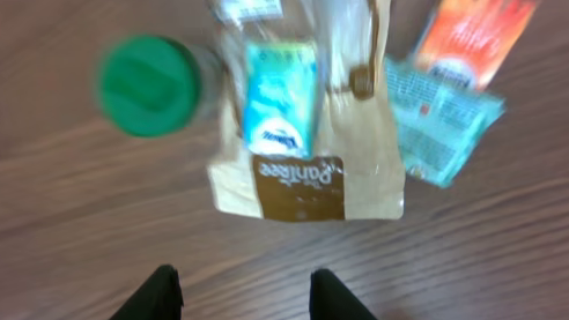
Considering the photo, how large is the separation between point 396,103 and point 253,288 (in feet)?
0.680

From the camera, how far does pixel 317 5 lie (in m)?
0.242

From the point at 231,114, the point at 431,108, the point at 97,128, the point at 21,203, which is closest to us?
the point at 431,108

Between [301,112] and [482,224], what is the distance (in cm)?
18.1

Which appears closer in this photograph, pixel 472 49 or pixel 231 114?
pixel 472 49

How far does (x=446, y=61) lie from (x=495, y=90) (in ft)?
0.188

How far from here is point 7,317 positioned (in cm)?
39.2

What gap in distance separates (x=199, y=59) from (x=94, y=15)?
5.28 inches

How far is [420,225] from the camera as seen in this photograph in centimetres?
31.7

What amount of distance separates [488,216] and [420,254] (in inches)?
2.38

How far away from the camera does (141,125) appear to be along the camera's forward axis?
0.238 meters

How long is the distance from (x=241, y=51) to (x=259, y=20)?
2.6 cm

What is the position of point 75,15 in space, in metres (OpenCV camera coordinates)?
(-0.183, -0.127, 0.311)

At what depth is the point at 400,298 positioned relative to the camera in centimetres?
33.3

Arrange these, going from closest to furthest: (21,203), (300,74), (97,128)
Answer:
1. (300,74)
2. (97,128)
3. (21,203)

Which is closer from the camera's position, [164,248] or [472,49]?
[472,49]

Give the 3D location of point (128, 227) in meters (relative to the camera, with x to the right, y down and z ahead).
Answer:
(-0.149, 0.064, 0.350)

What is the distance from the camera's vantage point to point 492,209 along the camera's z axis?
0.307 metres

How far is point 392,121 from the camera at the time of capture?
262 millimetres

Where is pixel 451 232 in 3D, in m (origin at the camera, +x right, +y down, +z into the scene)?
(0.134, 0.059, 0.316)

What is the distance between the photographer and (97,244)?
35.8cm

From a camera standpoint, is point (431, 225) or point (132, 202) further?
point (132, 202)

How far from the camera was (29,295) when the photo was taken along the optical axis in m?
0.382
